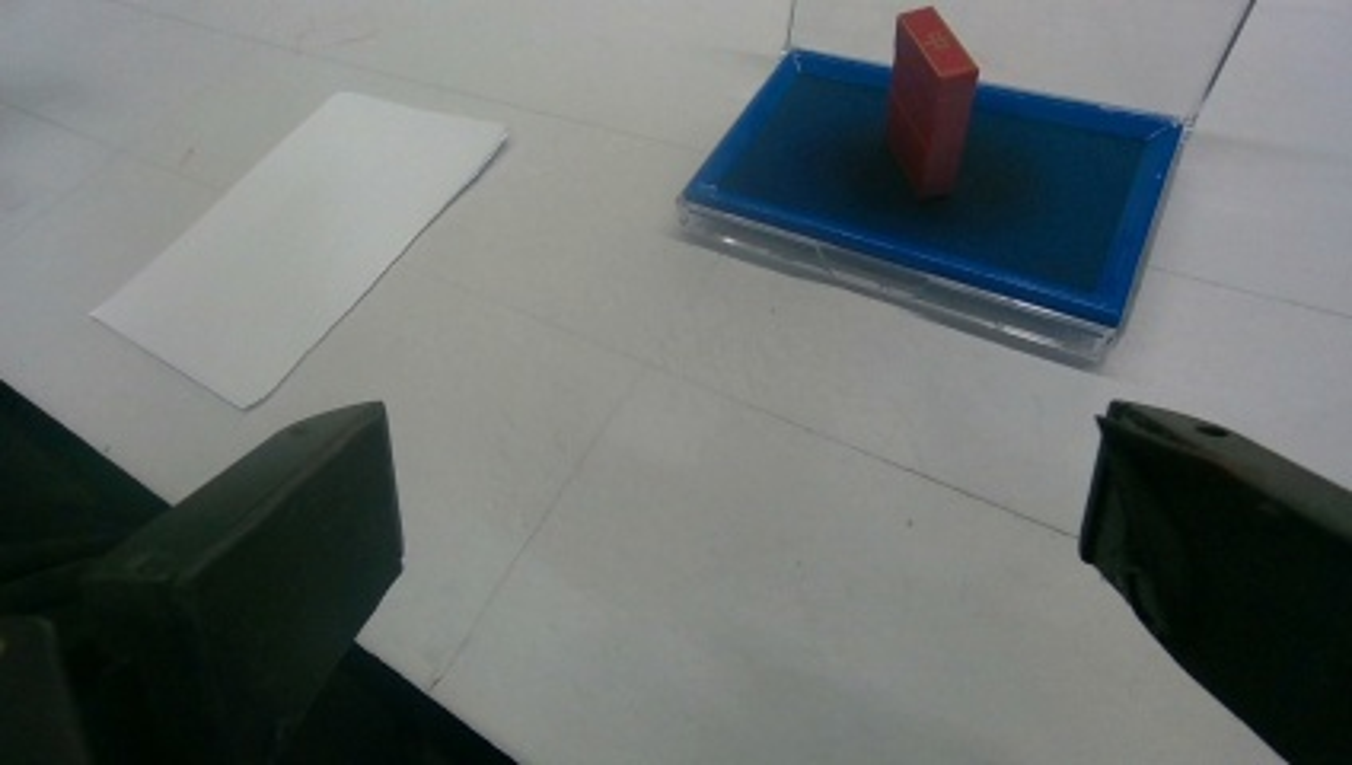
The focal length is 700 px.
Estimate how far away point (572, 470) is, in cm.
20.0
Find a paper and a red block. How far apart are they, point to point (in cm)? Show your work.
Paper: pixel (301, 240), depth ≈ 27.4 cm
Red block: pixel (932, 97), depth ≈ 18.6 cm
Gap in the image plane ≈ 21.9 cm
Depth gap = 27.4 - 18.6 = 8.8 cm
Total distance = √(gap in the image plane² + depth gap²) = √(21.9² + 8.8²) = 23.6 cm
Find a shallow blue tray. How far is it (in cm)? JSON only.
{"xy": [1117, 253], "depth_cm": 19.2}
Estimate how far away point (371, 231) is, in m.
0.27
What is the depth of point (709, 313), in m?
0.22
